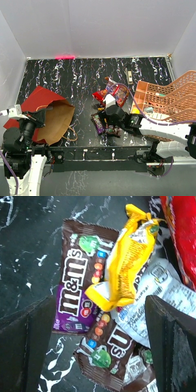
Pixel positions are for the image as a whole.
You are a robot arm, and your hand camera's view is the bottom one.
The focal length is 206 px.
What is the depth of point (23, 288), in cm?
25.0
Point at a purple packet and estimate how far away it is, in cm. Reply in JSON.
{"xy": [75, 286], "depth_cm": 21.8}
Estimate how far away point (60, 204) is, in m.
0.25
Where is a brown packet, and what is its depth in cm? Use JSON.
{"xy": [114, 349], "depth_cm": 21.0}
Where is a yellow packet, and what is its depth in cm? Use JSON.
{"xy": [124, 263], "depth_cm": 20.1}
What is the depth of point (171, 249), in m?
0.24
